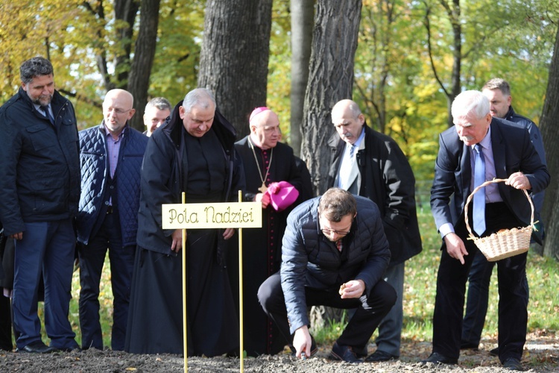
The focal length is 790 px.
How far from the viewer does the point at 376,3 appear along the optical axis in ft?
76.9

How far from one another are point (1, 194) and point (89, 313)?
4.32 feet

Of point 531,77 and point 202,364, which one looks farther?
point 531,77

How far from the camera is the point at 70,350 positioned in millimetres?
5871

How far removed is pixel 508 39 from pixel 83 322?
1243cm

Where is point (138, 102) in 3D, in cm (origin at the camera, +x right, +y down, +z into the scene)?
(-259, -154, 1448)

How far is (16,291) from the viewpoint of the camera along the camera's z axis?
19.4 ft

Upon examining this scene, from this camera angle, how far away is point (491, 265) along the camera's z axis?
6902 millimetres

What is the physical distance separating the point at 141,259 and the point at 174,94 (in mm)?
12263

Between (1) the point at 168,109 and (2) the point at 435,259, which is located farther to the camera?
(2) the point at 435,259

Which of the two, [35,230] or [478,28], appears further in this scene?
[478,28]

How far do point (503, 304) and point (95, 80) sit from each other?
44.8ft

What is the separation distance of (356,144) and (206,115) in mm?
1283

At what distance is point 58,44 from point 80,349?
35.4 feet

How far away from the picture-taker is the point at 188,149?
6.05 m

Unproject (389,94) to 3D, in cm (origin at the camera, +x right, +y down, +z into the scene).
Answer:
(387, -324, 2775)

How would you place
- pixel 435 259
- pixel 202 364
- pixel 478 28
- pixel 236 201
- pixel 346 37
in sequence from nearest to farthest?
pixel 202 364 < pixel 236 201 < pixel 346 37 < pixel 435 259 < pixel 478 28

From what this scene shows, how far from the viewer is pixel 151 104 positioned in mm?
7113

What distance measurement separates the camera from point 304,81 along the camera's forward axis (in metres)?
11.7

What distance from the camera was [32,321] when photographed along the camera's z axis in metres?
5.89

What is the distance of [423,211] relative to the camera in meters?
30.0

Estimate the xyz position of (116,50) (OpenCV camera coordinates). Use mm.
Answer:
(-3292, -2750, 15945)

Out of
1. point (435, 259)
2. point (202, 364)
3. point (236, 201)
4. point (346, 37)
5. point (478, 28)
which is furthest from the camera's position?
point (478, 28)
